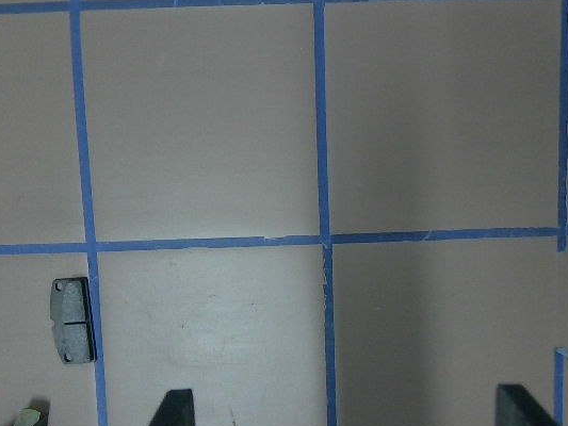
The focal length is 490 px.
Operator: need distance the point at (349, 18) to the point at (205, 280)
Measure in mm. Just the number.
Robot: 301
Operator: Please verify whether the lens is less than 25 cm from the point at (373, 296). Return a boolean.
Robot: false
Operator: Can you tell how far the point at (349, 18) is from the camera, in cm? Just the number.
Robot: 48.6
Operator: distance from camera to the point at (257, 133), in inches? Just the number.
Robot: 19.6
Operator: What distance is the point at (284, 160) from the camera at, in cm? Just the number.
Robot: 50.0
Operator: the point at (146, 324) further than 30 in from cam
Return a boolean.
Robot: false
